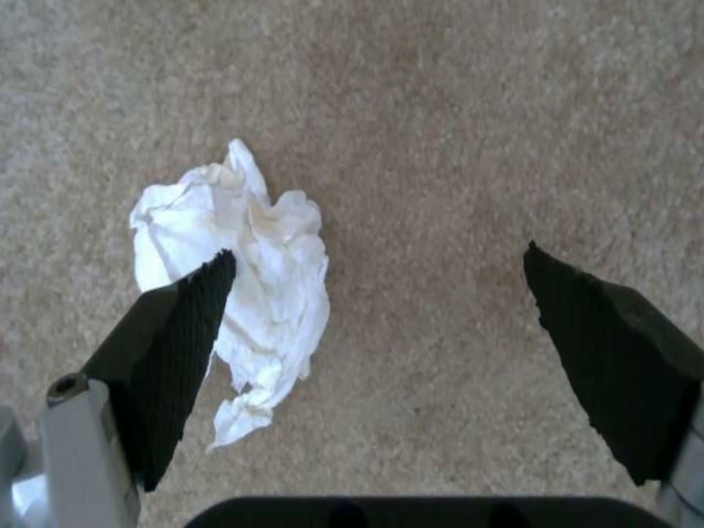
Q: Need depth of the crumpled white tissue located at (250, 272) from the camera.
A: 14.0cm
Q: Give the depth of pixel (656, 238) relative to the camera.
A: 14.8cm
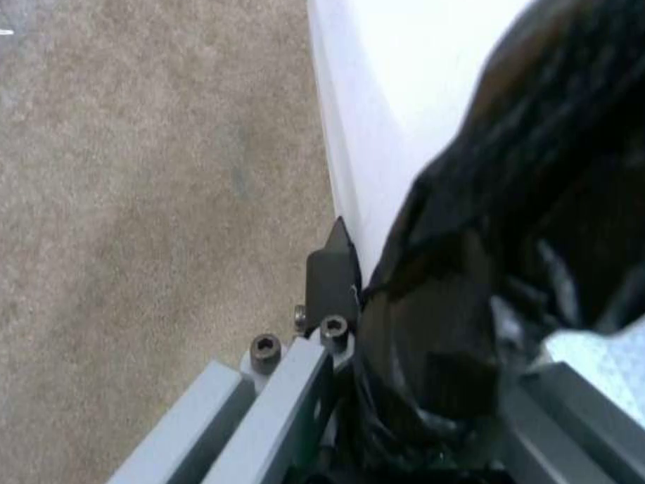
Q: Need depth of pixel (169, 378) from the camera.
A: 32.2cm
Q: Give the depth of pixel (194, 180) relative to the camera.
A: 36.1cm
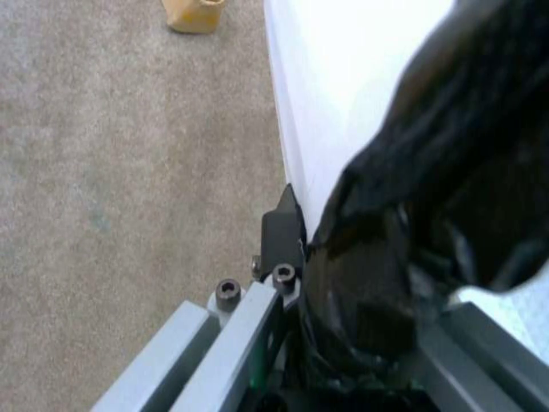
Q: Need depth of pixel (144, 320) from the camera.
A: 36.0cm
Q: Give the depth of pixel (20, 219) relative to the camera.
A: 34.3cm
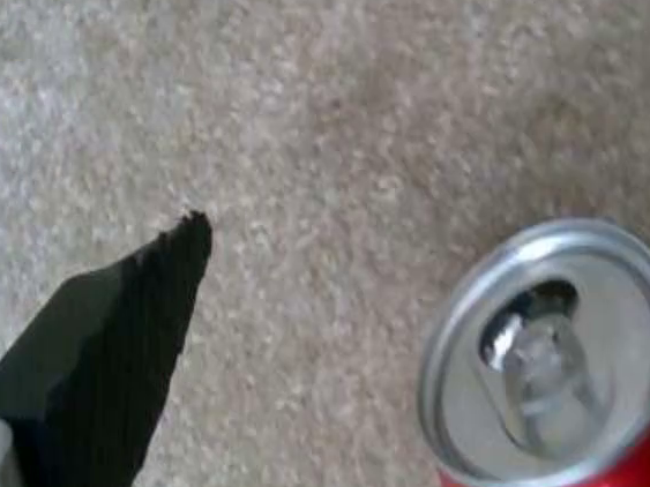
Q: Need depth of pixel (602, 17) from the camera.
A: 12.0cm
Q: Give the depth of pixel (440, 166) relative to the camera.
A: 14.1cm
